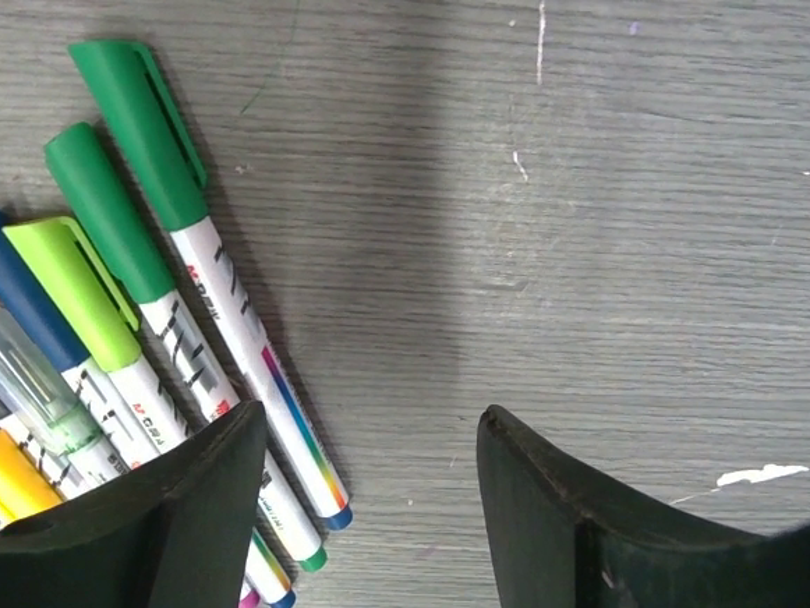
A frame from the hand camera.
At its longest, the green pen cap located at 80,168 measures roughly 4 centimetres.
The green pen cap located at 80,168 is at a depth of 13 centimetres.
